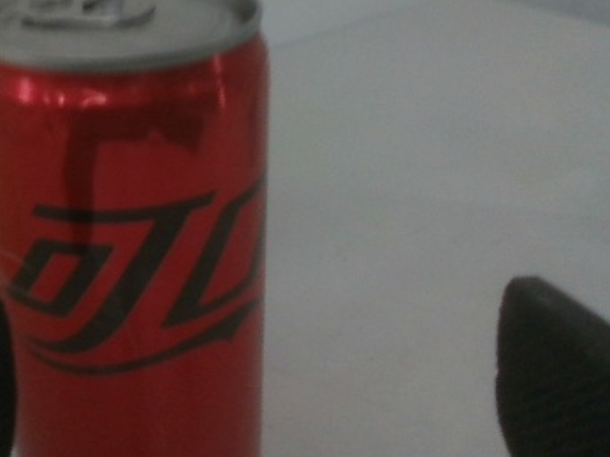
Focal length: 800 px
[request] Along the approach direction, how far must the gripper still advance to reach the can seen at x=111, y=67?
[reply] 4.8 centimetres
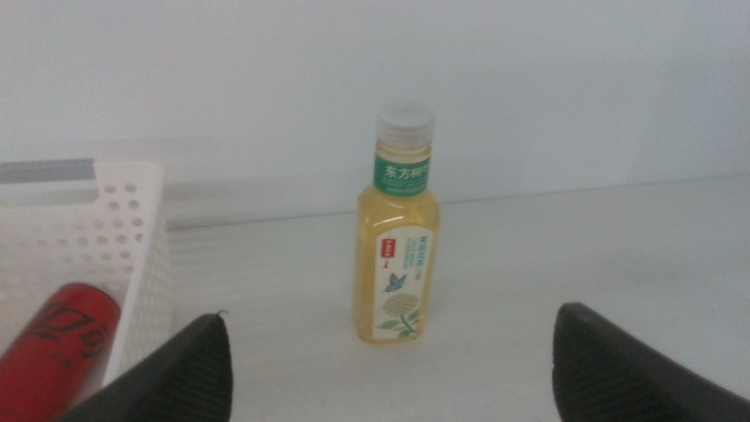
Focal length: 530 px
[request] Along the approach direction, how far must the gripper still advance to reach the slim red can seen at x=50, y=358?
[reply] 19.3 centimetres
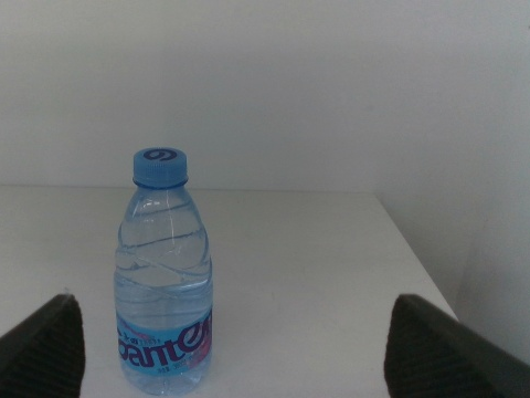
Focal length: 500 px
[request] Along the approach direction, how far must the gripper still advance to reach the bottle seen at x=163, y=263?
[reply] 17.7 centimetres
